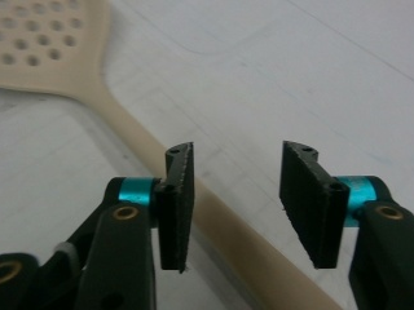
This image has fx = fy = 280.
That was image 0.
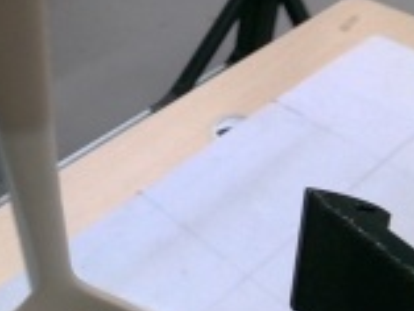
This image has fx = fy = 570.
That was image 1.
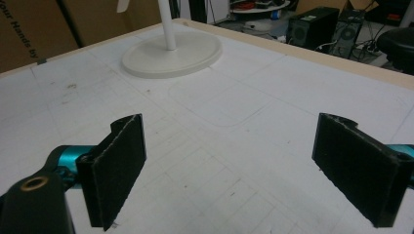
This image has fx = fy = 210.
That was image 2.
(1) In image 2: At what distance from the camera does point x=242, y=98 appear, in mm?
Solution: 300 mm
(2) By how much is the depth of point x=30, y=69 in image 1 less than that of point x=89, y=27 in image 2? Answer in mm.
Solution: 1395 mm
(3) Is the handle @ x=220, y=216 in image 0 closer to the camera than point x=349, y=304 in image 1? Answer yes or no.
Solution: no
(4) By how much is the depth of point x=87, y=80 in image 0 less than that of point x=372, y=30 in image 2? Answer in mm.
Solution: 1858 mm
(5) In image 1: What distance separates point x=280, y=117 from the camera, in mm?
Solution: 646 mm
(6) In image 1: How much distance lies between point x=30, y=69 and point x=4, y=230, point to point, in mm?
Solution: 405 mm
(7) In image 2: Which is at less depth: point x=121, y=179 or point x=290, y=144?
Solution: point x=121, y=179
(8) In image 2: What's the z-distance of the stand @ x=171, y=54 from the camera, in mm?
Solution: 423 mm
